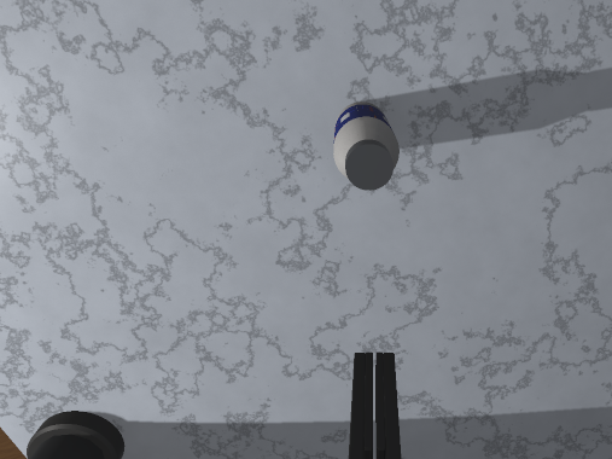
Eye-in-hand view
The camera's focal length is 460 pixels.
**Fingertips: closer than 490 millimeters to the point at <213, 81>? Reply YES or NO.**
YES

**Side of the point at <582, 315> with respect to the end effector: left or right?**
Right, no doubt.

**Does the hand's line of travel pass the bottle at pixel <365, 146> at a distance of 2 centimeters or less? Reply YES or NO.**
NO

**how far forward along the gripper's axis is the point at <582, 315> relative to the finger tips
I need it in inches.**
I'd say 11.2 inches.

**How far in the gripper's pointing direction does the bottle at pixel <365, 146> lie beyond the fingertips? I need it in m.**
0.150 meters or so.

